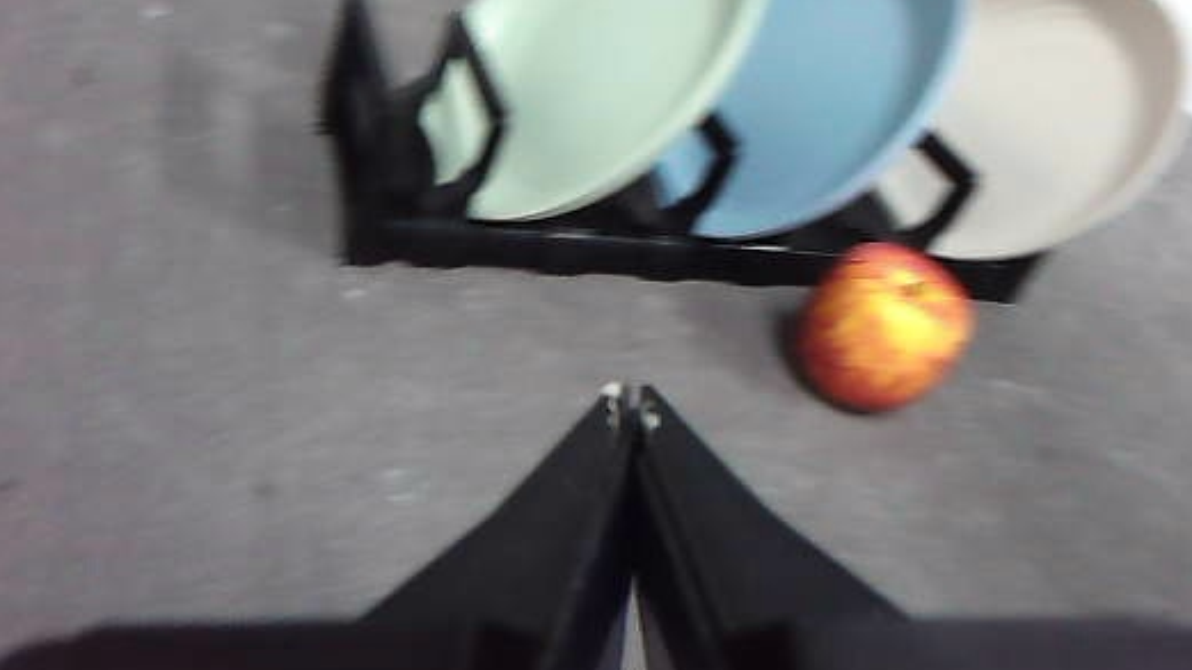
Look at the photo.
How wide is the apple from the gripper's point of view? A rough figure will do. Reply in plain English.
Answer:
Roughly 6 centimeters.
How far off is the apple from whoever took this picture? A rough figure will do. Reply in plain English.
Answer:
Depth: 45 centimeters.
